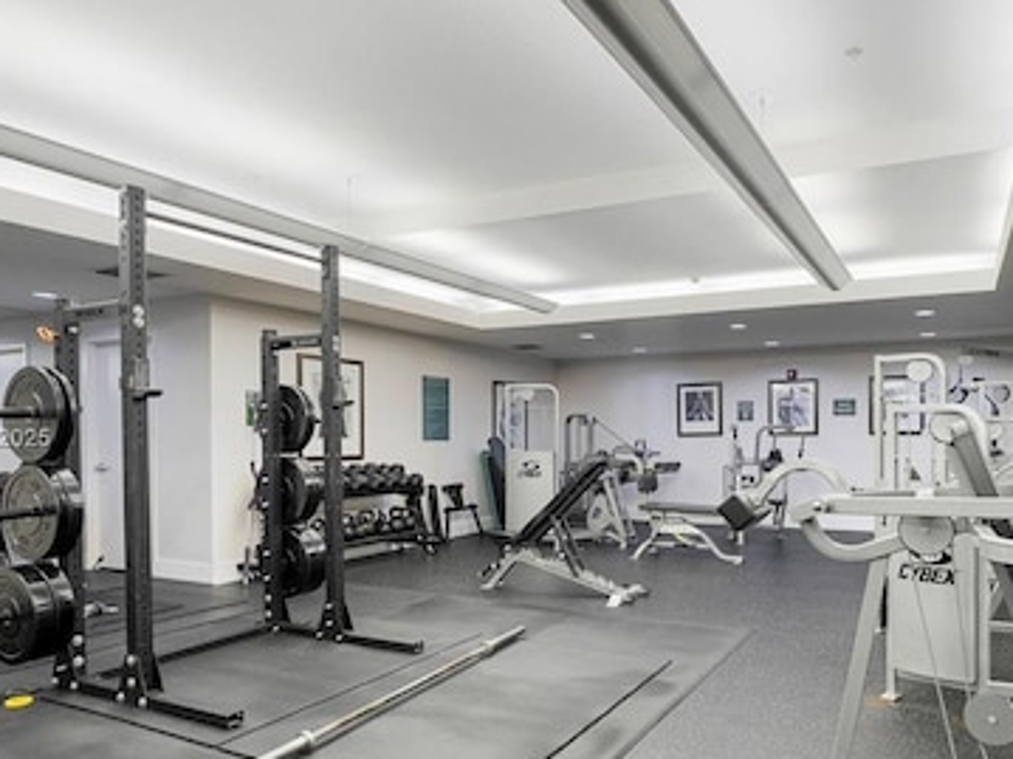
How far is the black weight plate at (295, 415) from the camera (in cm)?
437.1
